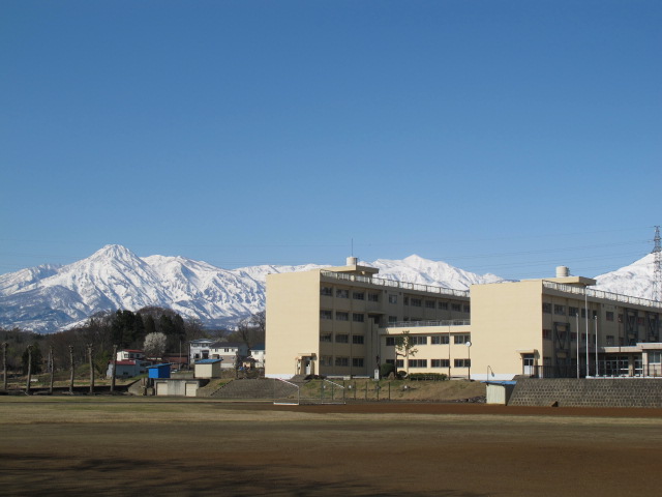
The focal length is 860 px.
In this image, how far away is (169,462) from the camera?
1938cm

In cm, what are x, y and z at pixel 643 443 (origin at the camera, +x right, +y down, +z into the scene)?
(936, 583, 2583)

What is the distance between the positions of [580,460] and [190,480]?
999 centimetres

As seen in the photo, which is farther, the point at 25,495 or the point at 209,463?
the point at 209,463

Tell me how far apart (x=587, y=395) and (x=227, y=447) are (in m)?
43.1

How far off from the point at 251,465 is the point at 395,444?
22.4ft

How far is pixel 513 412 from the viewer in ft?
158

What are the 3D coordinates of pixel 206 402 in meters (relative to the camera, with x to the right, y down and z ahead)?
(-9.30, 11.46, 64.44)

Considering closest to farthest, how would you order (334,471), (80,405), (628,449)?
(334,471)
(628,449)
(80,405)

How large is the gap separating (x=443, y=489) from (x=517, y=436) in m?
13.1

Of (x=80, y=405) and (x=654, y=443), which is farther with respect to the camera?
(x=80, y=405)

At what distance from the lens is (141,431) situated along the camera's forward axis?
95.5 ft

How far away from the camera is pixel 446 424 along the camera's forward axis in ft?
117

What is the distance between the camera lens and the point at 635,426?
35.1 m

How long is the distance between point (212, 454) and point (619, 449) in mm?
11135

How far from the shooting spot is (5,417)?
3606 cm

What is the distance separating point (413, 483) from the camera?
1684 cm

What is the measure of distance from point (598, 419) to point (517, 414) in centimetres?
587

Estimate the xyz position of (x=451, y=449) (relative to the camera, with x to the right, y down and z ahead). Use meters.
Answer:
(3.25, 5.43, 23.30)

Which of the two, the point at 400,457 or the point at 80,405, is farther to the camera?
the point at 80,405

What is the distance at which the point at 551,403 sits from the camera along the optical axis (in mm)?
60344

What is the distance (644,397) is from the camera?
58.8m

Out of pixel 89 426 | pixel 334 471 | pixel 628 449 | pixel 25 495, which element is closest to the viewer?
pixel 25 495
